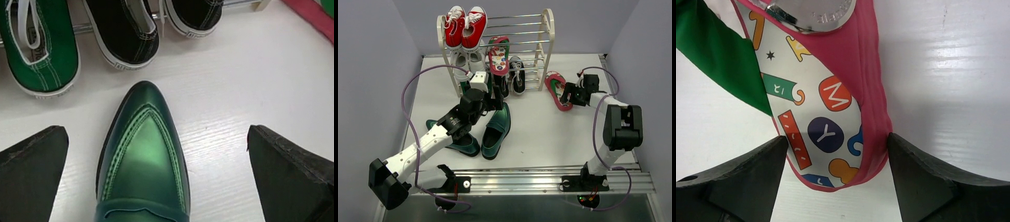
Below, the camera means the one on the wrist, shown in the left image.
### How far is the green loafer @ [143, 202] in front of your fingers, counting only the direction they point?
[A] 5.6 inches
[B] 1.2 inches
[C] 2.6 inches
[B]

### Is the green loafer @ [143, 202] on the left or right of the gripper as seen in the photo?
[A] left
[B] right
[A]

